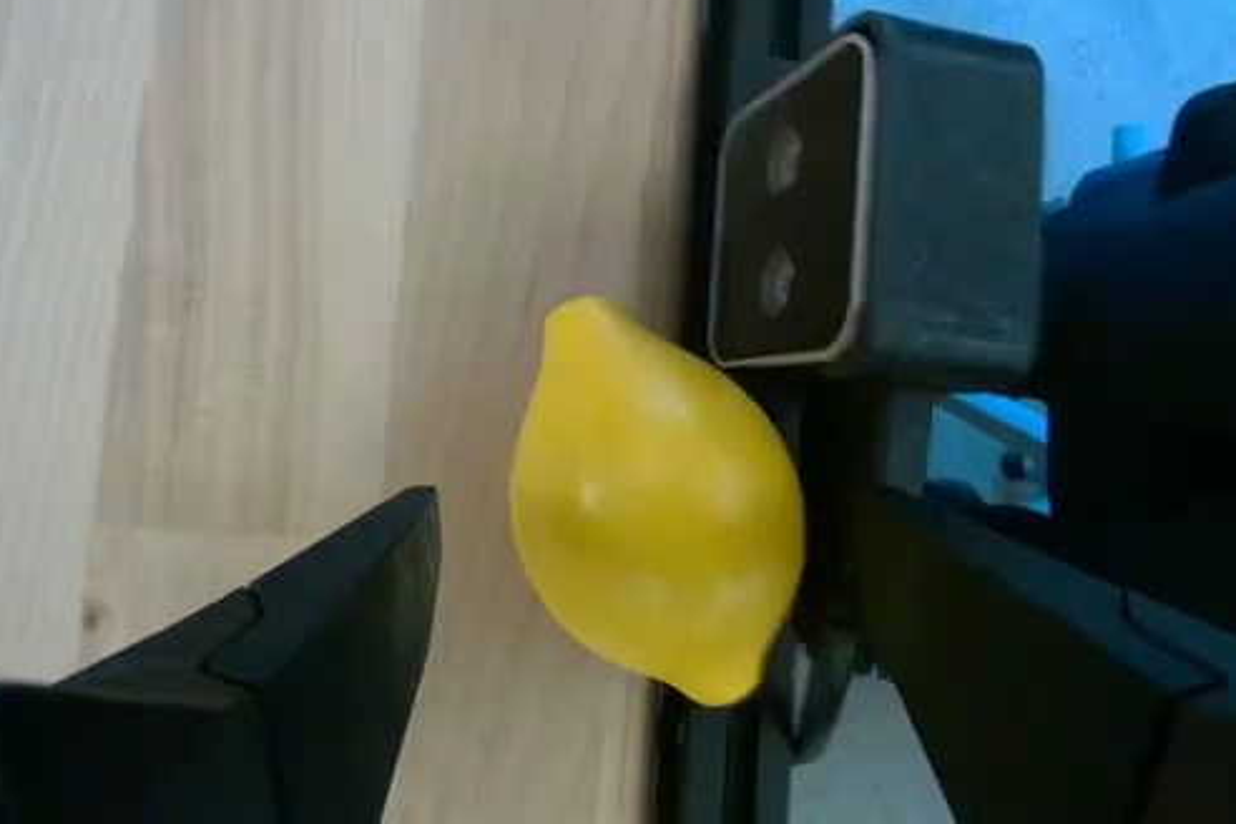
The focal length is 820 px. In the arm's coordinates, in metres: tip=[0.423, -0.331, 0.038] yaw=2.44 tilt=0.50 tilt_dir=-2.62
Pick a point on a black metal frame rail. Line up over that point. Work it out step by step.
Black metal frame rail: at (747, 26)
Going straight down, the gripper lands at: (626, 520)
Error right in the picture: about 0.031 m
Error up in the picture: about 0.089 m
Picture right, in the arm's axes = (cos(yaw), sin(yaw)) = (cos(2.44), sin(2.44)) = (-0.764, 0.645)
Picture up, in the arm's axes = (-sin(yaw), cos(yaw)) = (-0.645, -0.764)
Move = error right * picture right + error up * picture up = 0.031 * (-0.764, 0.645) + 0.089 * (-0.645, -0.764) = (-0.081, -0.048) m
New position = tip + move = (0.423, -0.331) + (-0.081, -0.048) = (0.342, -0.379) m
Distance to move = sqrt((-0.081)^2 + (-0.048)^2) = 0.094 m
Lined up before the move (within 0.02 m)? 0.094 >= 0.02, so no
